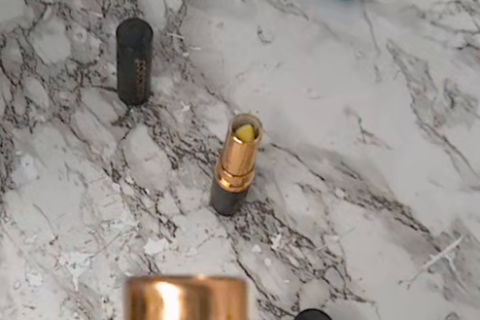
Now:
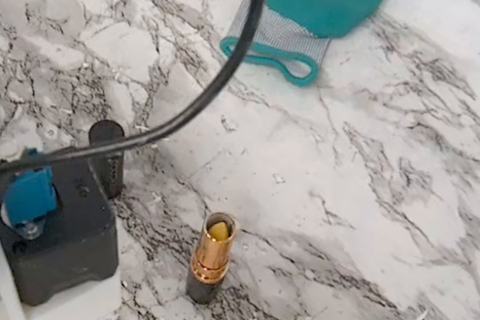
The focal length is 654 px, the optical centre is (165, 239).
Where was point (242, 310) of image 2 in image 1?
[266, 225]
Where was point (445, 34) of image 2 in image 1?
out of view
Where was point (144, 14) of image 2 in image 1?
out of view
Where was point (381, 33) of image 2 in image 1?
out of view
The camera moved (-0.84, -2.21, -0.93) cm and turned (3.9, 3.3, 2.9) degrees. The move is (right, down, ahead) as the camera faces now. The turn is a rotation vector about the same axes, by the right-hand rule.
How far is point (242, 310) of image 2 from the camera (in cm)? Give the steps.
In image 1: (266, 225)
Lens distortion: small, but non-square pixels can throw off triangulation
Estimated depth ≈ 36.1 cm
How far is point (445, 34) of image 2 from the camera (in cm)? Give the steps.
In image 1: out of view, so can't triangulate
Estimated depth ≈ 47.5 cm
